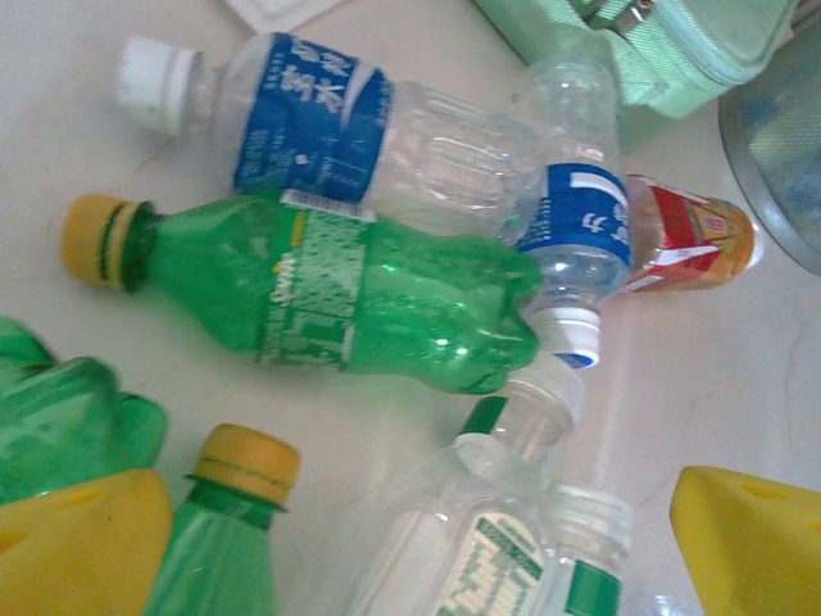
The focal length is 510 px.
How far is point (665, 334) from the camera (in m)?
0.320
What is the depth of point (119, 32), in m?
0.210
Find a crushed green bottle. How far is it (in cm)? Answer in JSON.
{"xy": [72, 429], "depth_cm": 12.0}
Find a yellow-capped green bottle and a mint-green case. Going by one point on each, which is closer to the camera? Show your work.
Yellow-capped green bottle: pixel (295, 281), depth ≈ 15.4 cm
Mint-green case: pixel (697, 48), depth ≈ 27.3 cm
Depths: 15.4 < 27.3
Closer: yellow-capped green bottle
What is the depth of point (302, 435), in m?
0.196
